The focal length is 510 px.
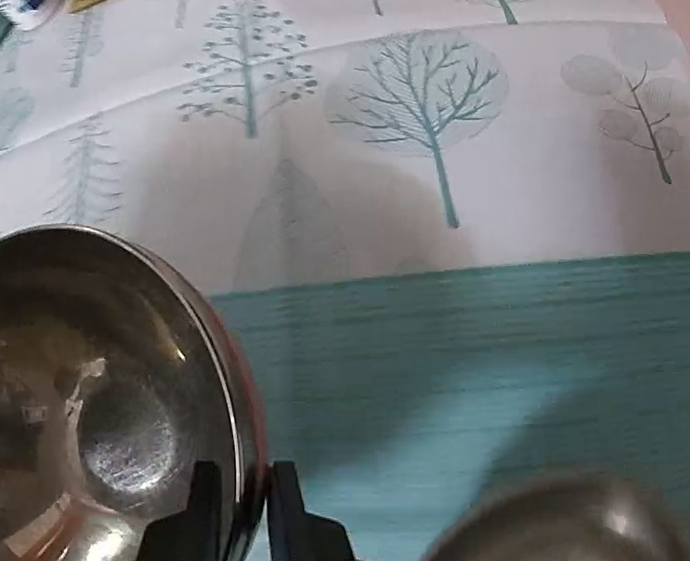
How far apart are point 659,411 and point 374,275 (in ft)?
0.48

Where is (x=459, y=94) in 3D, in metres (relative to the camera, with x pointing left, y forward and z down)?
(-0.064, 0.253, -0.099)

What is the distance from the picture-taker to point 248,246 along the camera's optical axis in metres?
0.25

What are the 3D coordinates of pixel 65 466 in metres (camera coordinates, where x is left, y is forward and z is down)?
(0.091, 0.141, 0.061)

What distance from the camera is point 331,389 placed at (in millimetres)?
217

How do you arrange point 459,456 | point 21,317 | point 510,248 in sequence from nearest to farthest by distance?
point 21,317 < point 459,456 < point 510,248

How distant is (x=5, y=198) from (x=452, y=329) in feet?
1.01

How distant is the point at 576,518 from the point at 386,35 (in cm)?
25.9

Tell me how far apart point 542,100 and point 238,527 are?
24.4 cm

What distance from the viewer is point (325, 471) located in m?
0.21

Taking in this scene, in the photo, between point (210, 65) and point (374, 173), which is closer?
point (374, 173)

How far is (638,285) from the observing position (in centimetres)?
20.6

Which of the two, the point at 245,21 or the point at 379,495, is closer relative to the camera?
the point at 379,495

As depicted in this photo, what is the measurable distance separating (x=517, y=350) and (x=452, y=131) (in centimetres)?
11.2

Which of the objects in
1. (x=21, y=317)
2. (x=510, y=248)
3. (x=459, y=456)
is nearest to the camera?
(x=21, y=317)

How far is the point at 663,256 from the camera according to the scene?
207 mm

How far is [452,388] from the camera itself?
208mm

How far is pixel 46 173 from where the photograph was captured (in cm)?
29.8

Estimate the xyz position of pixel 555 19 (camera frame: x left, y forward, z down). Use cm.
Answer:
(-13.3, 25.9, -15.7)

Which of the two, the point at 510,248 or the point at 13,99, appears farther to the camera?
the point at 13,99

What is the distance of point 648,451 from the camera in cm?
18.3

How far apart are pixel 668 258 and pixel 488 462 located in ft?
0.42

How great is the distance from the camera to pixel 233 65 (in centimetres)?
29.0
